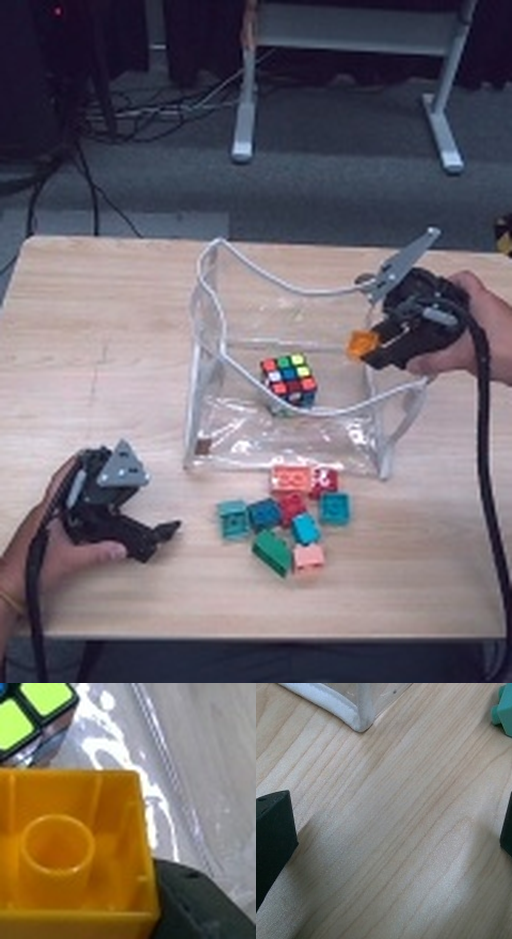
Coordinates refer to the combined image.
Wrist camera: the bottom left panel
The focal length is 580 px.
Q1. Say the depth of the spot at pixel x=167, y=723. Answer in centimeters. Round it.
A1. In this image, the depth of the spot at pixel x=167, y=723 is roughly 29cm.

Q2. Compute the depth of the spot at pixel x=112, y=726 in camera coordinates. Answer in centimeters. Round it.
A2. The z-distance from the camera to the spot at pixel x=112, y=726 is 28cm.

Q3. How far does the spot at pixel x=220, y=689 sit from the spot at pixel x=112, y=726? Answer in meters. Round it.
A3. The direct distance between the spot at pixel x=112, y=726 and the spot at pixel x=220, y=689 works out to 0.06m.

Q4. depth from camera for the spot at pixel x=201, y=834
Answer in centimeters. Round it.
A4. The spot at pixel x=201, y=834 has a depth from the camera of 28cm.

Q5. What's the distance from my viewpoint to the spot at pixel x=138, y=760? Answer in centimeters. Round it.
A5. The spot at pixel x=138, y=760 is at a depth of 28cm.

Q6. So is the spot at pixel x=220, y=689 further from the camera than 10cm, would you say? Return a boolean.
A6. true

